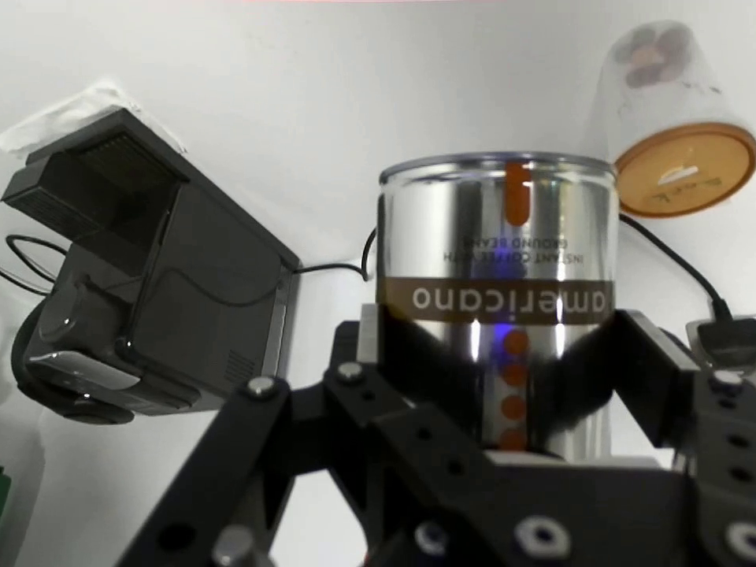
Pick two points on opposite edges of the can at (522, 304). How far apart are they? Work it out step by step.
Real span: about 6.7 cm
Edge pixels: (376, 298), (613, 308)
Span in the image = sqrt((613 - 376)^2 + (308 - 298)^2) = 237 px
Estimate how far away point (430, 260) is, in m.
0.145
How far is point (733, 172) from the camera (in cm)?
39.5
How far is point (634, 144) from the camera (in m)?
0.384
